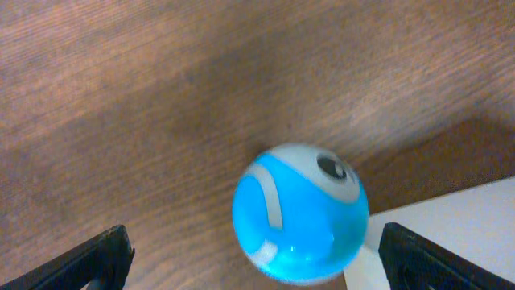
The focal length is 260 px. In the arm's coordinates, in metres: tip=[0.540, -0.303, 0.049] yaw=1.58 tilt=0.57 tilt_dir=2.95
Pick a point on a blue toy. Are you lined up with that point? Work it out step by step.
Blue toy: at (301, 205)
Going straight down, the gripper lands at: (255, 236)
Offset right in the picture ~ 0.016 m
Offset up in the picture ~ 0.012 m
Picture right, in the arm's axes = (cos(yaw), sin(yaw)) = (cos(1.58), sin(1.58)) = (-0.009, 1.000)
Picture up, in the arm's axes = (-sin(yaw), cos(yaw)) = (-1.000, -0.009)
Move = offset right * picture right + offset up * picture up = 0.016 * (-0.009, 1.000) + 0.012 * (-1.000, -0.009) = (-0.012, 0.016) m
Goal = tip + move = (0.540, -0.303) + (-0.012, 0.016) = (0.528, -0.287) m
Length of the move = sqrt((-0.012)**2 + 0.016**2) = 0.02000 m
Lined up (within 0.02 m)? 0.02000 >= 0.02, so no
